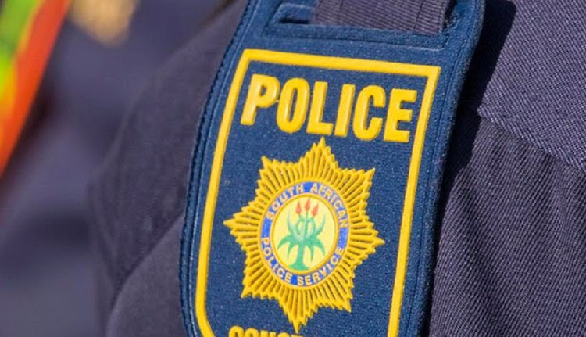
> Compare the real-world size of the embroidered word police at (346, 106) and the green protea flower emblem at (304, 234). Which is larger?
(A) the green protea flower emblem
(B) the embroidered word police
(B)
